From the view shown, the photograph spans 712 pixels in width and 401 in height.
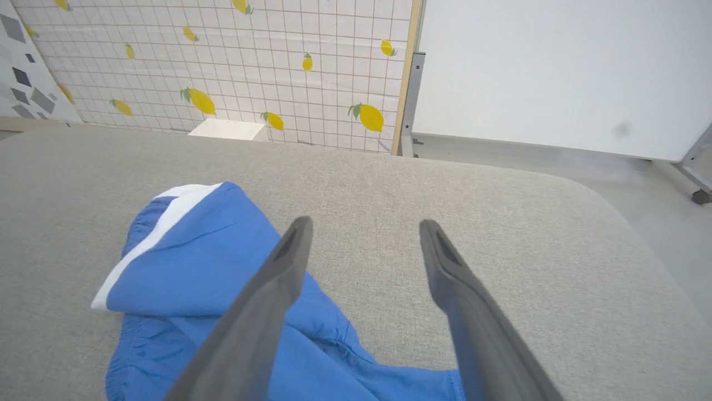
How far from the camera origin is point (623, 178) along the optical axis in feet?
3.354

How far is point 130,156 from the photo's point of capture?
1.295 feet

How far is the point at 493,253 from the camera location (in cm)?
29.6

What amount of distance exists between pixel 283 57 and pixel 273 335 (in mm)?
870

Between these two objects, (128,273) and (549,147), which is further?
(549,147)

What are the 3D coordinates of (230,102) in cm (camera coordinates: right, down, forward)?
(-42.2, -32.2, 90.3)

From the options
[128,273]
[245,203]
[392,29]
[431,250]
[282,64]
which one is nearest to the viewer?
[431,250]

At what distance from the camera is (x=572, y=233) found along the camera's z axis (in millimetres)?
333

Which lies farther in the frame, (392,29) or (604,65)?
(604,65)

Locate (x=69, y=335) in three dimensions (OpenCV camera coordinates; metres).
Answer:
(-0.233, 0.110, 0.209)

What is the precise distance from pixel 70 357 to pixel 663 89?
58.13 inches

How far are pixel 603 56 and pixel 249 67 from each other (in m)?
1.094

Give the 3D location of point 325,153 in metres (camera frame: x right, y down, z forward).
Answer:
(-0.051, -0.073, 0.441)

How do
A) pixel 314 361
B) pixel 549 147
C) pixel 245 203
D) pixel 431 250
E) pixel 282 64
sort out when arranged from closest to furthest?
pixel 431 250 < pixel 314 361 < pixel 245 203 < pixel 282 64 < pixel 549 147

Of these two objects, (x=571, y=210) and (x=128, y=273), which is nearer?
(x=128, y=273)

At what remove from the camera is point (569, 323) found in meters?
0.245

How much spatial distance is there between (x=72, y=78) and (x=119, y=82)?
7.52 inches

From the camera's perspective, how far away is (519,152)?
1.088m

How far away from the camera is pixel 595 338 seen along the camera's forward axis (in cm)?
23.7

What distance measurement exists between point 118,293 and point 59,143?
1.338 feet

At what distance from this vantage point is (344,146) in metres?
0.958

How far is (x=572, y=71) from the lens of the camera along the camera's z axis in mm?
867

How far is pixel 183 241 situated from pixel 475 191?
0.344m
